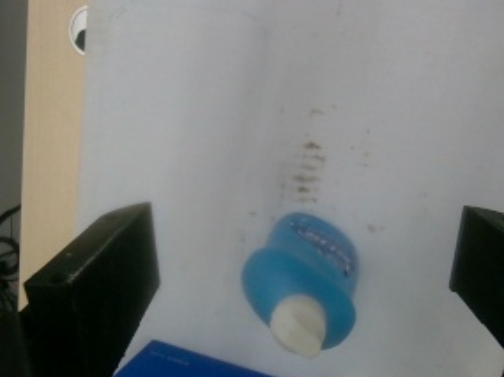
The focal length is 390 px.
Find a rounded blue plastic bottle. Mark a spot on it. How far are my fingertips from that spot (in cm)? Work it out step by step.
Where the fingertips would meet: pixel (300, 238), depth ≈ 11.4 cm
Rounded blue plastic bottle: pixel (299, 276), depth ≈ 24.8 cm
Forward = object depth - fingertip depth = 24.8 - 11.4 = 13.4 cm
Right of the fingertips ≈ 1.1 cm
Down from the fingertips ≈ 3.4 cm
Total distance = sqrt(forward^2 + right^2 + down^2) = sqrt(13.4^2 + 1.1^2 + 3.4^2) = 13.9 cm
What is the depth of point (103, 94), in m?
0.427
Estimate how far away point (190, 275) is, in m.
0.443
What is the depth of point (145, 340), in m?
0.471
